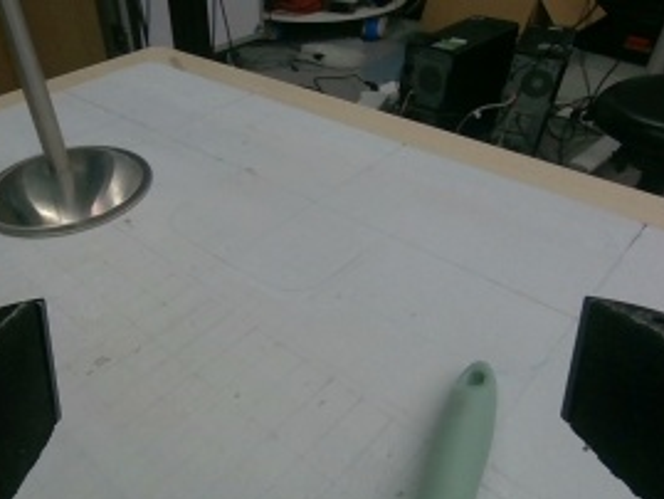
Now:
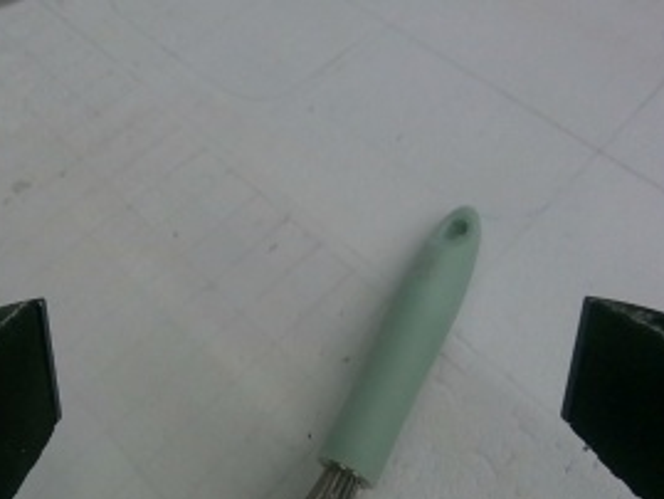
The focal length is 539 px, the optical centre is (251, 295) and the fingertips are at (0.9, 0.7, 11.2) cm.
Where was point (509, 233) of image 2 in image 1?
[519, 384]
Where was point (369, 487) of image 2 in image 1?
out of view
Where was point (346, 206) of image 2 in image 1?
[379, 367]
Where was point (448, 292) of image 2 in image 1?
[480, 427]
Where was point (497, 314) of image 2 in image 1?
[525, 449]
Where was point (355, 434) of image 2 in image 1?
out of view
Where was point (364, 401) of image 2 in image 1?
out of view
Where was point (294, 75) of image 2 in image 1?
[322, 272]
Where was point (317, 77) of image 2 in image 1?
[340, 273]
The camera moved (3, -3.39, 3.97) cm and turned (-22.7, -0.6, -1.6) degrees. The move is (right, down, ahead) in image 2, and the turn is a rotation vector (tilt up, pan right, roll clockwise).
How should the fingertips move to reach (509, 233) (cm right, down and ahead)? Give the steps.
Match in image 1: (519, 384)
Lens distortion: small
Corrected for the turn = (519, 384) rotated by (22.7, 0.6, 1.6) degrees = (530, 175)
Parallax in y = 175 - 233 = -58 px
Pixels from centre = 175 - 295 = -120 px
Depth = (focal length × move down - pixels from centre × move ahead) / parallax = (539 × (-3.39) - (-120) × 3.97) / (-58) = (-1827.21 - (-476.4)) / (-58) = -1350.81 / (-58) = 23.3 cm
Right of the camera = (x - centre x) × depth / focal length = (509 - 251) × 23.3 / 539 = 11.2 cm
Down from the camera = (y - centre y) × depth / focal length = (233 - 295) × 23.3 / 539 = -2.7 cm
From the fingertips = (right, down, depth) - fingertips = (11.2, -2.7, 23.3) - (0.9, 0.7, 11.2) = (10.3, -3.4, 12.1) cm
If I closed now, would that point be between the fingertips? no
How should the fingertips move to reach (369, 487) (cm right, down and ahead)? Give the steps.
Match in image 1: out of view, so can't triangulate
Depth by eye ≈ 17.6 cm
Right of the camera = (x - centre x) × depth / focal length = (369 - 251) × 17.6 / 539 = 3.9 cm
Down from the camera = (y - centre y) × depth / focal length = (487 - 295) × 17.6 / 539 = 6.3 cm
From the fingertips = (right, down, depth) - fingertips = (3.9, 6.3, 17.6) - (0.9, 0.7, 11.2) = (3.0, 5.6, 6.4) cm
If I closed now, would that point be between the fingertips? no
